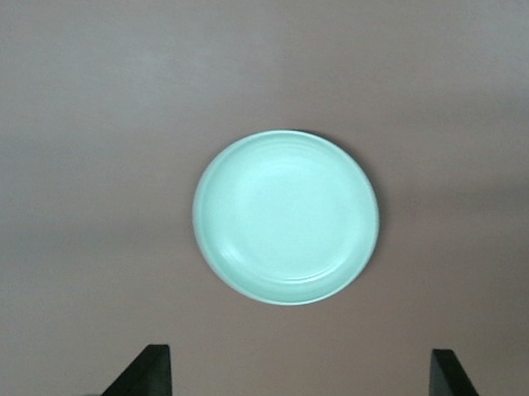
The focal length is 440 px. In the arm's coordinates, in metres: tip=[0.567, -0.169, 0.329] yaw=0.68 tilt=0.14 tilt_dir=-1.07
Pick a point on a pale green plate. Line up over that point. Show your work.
Pale green plate: pixel (286, 217)
Spot straight below the gripper: (327, 190)
Offset right in the image ≈ -0.048 m
Offset up in the image ≈ -0.032 m
Image right, in the arm's axes = (cos(yaw), sin(yaw)) = (cos(0.68), sin(0.68)) = (0.778, 0.629)
Image up, in the arm's axes = (-sin(yaw), cos(yaw)) = (-0.629, 0.778)
Move = offset right × image right + offset up × image up = -0.048 × (0.778, 0.629) + (-0.032) × (-0.629, 0.778) = (-0.017, -0.055) m
New position = tip + move = (0.567, -0.169) + (-0.017, -0.055) = (0.550, -0.224) m
Distance to move = √((-0.017)² + (-0.055)²) = 0.058 m
Lined up before moving (within 0.02 m)? 0.058 ≥ 0.02, so no
